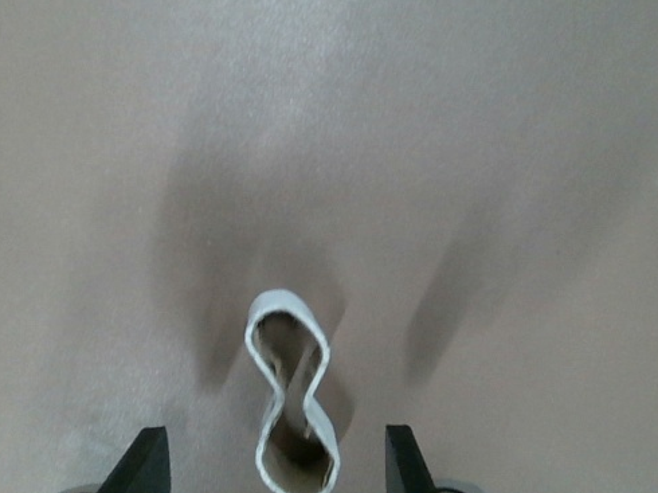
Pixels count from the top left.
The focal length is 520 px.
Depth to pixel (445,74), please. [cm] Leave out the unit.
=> 16.1
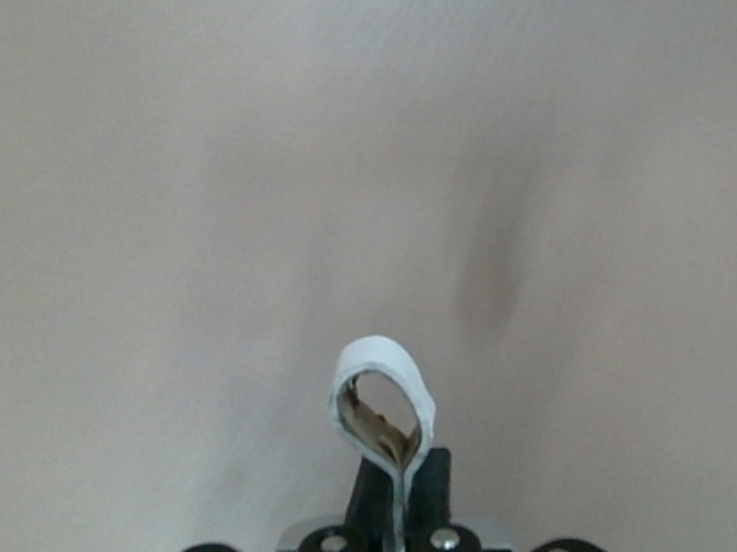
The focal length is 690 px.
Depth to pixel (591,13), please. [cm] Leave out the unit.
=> 19.9
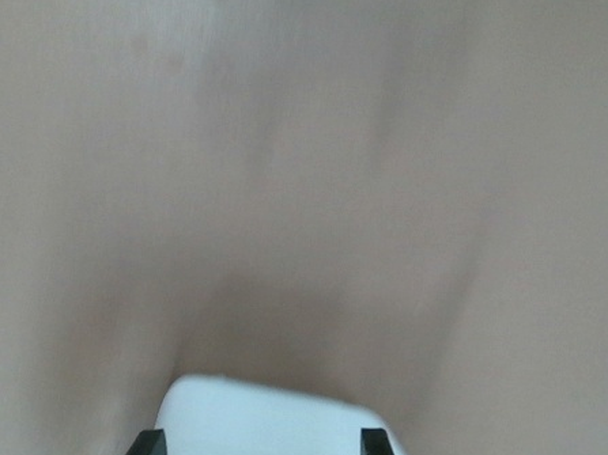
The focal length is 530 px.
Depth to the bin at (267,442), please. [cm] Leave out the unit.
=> 25.6
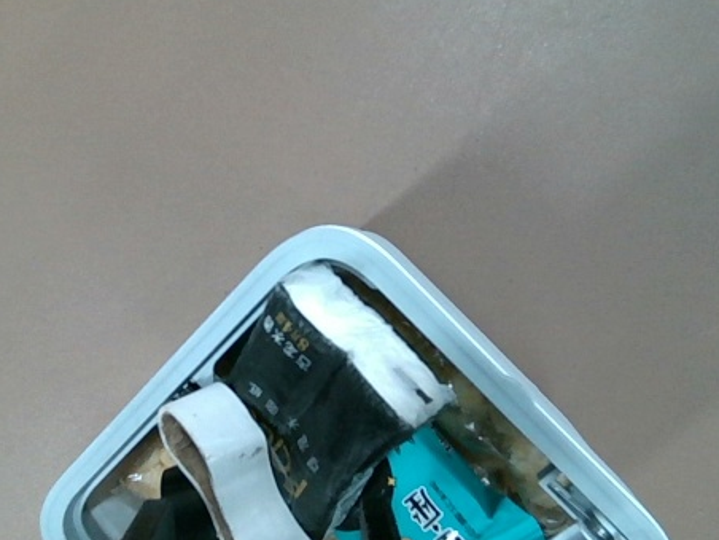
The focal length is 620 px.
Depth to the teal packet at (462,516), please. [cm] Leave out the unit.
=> 19.2
